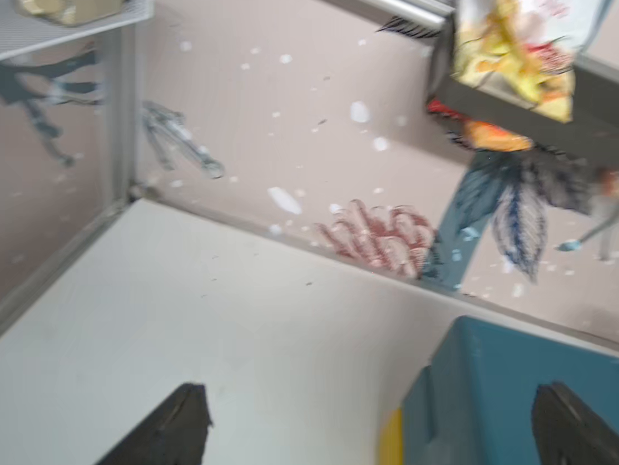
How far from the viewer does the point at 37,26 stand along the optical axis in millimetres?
332

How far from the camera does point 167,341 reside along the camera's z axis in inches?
20.39

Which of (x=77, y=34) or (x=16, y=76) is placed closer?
(x=77, y=34)

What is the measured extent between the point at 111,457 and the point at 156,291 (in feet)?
1.677

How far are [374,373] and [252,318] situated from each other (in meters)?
0.184

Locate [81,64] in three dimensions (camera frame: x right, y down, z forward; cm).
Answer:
(-29.5, -21.1, 53.1)

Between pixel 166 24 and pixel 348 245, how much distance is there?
44.1 centimetres

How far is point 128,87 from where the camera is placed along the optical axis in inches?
23.41

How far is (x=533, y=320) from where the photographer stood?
0.707 m

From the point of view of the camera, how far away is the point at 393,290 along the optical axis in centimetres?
65.8

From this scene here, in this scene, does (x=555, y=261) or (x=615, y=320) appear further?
(x=615, y=320)

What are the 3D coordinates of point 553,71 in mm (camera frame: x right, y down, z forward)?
(262, -161, 348)

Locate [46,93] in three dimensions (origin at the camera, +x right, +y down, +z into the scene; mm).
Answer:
(-313, -162, 500)

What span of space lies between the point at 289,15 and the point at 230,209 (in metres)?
0.337

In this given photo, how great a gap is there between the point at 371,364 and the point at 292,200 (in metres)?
0.289

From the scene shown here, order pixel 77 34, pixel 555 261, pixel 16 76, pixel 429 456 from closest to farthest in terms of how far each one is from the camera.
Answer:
pixel 429 456, pixel 77 34, pixel 16 76, pixel 555 261

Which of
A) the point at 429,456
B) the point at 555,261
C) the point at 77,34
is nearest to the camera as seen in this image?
the point at 429,456

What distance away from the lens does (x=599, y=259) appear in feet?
2.056

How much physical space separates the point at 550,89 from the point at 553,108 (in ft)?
0.064

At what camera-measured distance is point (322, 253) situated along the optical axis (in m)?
0.696

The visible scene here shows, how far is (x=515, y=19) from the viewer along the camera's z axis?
329mm

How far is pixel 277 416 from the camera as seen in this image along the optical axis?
478mm

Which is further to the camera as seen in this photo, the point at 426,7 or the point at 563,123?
the point at 426,7
